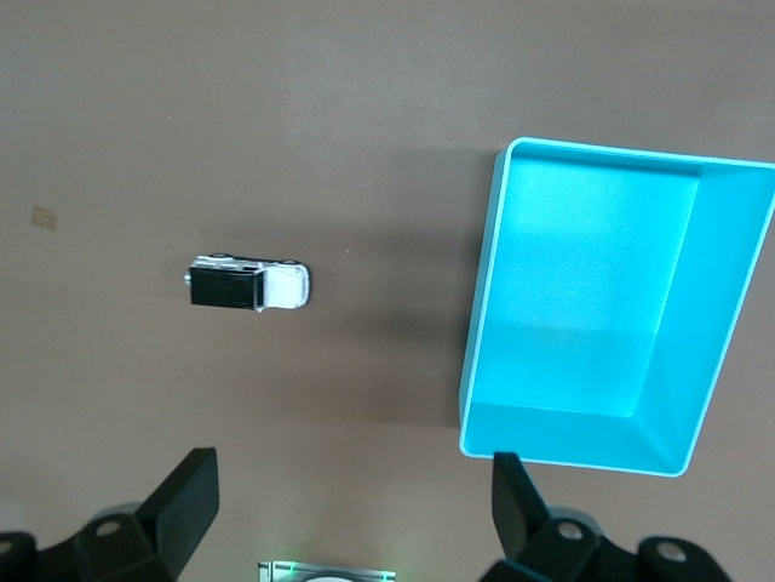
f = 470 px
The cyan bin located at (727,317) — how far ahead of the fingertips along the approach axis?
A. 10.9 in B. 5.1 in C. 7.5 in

A

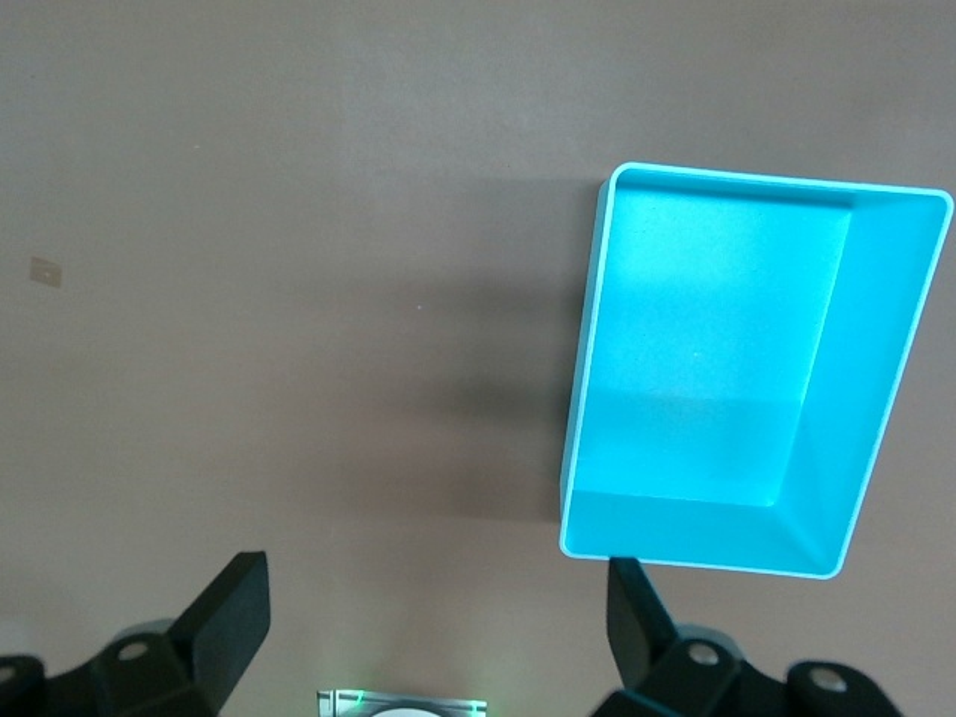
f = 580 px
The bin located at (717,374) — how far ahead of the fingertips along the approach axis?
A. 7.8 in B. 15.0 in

B

